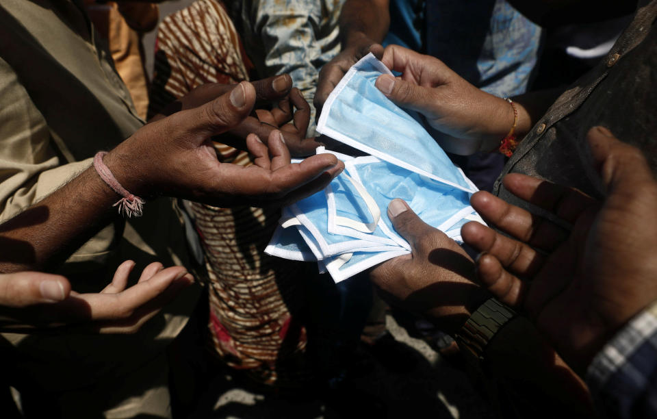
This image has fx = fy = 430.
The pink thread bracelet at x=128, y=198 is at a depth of 31.4 cm.
